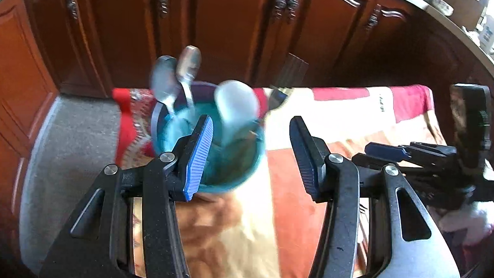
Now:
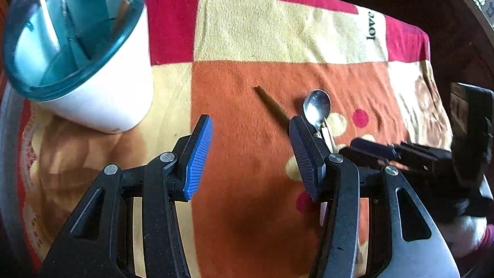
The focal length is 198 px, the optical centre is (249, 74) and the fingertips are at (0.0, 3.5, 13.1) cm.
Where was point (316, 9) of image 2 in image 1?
[341, 101]
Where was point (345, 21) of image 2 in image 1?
[361, 104]
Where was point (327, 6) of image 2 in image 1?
[348, 97]
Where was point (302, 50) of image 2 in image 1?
[333, 133]
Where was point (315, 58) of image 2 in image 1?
[342, 137]
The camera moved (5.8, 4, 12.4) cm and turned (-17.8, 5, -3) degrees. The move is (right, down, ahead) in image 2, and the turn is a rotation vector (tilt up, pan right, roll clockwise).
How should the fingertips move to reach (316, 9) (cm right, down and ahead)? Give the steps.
Match in image 1: (341, 101)
Lens distortion: too large to triangulate
Depth ≈ 26.4 cm
Right of the camera ≈ 9.7 cm
Down from the camera ≈ -9.4 cm
Offset = (right, down, depth) - fingertips = (9.7, -9.4, 26.4) - (0.0, 3.5, 13.1) = (9.7, -12.9, 13.3) cm
Between the fingers? no
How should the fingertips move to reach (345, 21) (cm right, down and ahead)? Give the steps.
Match in image 1: (361, 104)
Lens distortion: too large to triangulate
Depth ≈ 28.0 cm
Right of the camera ≈ 15.2 cm
Down from the camera ≈ -8.3 cm
Offset = (right, down, depth) - fingertips = (15.2, -8.3, 28.0) - (0.0, 3.5, 13.1) = (15.2, -11.8, 14.9) cm
Between the fingers? no
